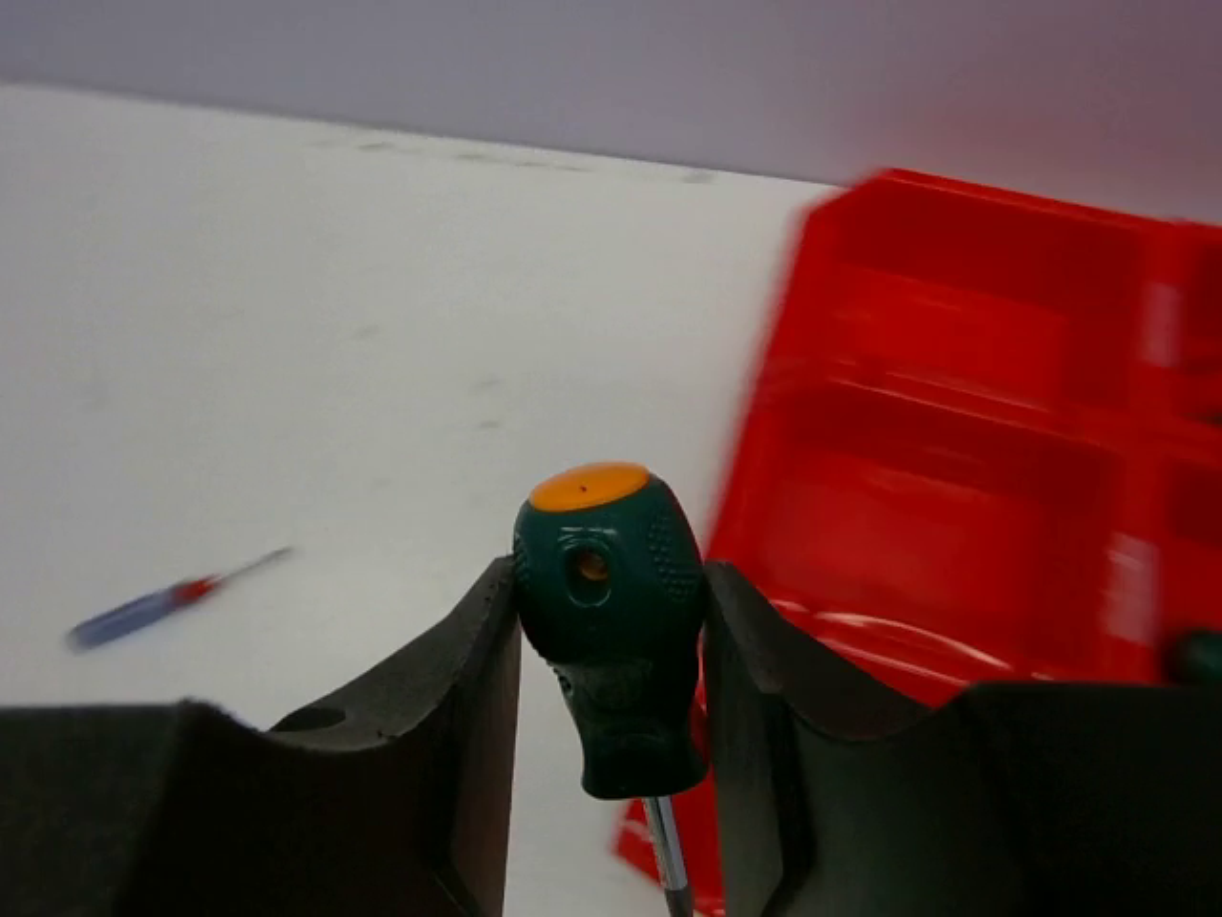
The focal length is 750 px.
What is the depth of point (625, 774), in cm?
13.1
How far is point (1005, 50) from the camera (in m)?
0.37
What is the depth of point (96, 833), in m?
0.03
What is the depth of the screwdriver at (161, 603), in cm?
42.3
